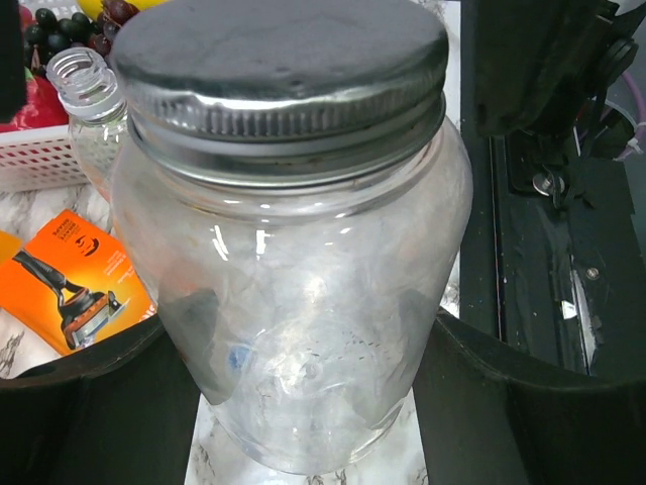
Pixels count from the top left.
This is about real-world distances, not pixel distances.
A straight line from the spot at pixel [72, 121] to the spot at pixel [469, 316] would be 318 mm long.
In camera coordinates, the spot at pixel [7, 346] has a depth of 342 mm.
Of the pair the spot at pixel [120, 289] and the spot at pixel [72, 378], the one farther out is the spot at pixel [120, 289].
distance from the spot at pixel [120, 289] to the spot at pixel [318, 409] is roughly 299 mm
The range from the camera to the spot at pixel [77, 357] is 84 mm.
The real-world distance between the spot at pixel [77, 357] and the spot at pixel [72, 378] is approximately 18 mm.
